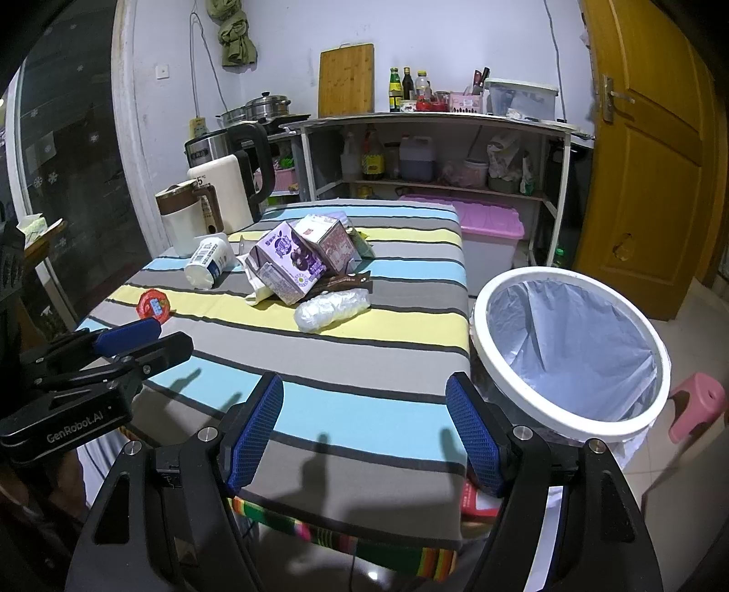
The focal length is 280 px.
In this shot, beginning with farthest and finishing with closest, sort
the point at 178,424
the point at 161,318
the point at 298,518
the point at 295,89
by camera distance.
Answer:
the point at 295,89, the point at 161,318, the point at 178,424, the point at 298,518

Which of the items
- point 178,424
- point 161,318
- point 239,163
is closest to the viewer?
point 178,424

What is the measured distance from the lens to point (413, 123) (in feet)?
3.313

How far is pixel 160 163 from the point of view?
942 millimetres

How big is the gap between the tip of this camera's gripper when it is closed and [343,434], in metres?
0.055

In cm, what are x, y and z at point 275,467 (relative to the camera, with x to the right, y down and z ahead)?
(-5.2, 9.8, 14.2)

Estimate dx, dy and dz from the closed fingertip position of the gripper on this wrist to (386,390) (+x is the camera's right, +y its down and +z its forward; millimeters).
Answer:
(15, 22, 54)

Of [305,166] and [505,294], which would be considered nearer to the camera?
[505,294]

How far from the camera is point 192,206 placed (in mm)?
377

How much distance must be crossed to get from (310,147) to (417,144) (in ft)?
1.452

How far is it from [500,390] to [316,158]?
3.523 feet

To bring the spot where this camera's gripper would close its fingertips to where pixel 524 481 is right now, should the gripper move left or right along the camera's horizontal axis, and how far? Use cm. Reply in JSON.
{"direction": "right", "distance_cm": 4.0}

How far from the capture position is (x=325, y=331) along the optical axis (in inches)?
9.35

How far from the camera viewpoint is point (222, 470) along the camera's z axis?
0.061 meters

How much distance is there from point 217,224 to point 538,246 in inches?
47.59

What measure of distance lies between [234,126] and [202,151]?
7.2 cm

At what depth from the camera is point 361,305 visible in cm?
24.7

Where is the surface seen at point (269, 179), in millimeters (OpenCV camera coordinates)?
(-170, -230, 454)

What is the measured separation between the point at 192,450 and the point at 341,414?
11.9 cm

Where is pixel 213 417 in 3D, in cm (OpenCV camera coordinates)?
(-10.9, 8.2, 17.3)

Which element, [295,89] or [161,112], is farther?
[295,89]

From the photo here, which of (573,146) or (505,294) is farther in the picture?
(573,146)

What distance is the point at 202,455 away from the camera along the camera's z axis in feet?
0.204

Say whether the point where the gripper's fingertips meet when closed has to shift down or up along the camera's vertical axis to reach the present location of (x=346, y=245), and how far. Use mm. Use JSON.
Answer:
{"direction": "up", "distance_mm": 96}

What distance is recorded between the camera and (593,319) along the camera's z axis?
252 millimetres

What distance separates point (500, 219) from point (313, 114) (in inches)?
41.24

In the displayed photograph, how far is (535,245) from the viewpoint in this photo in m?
1.096
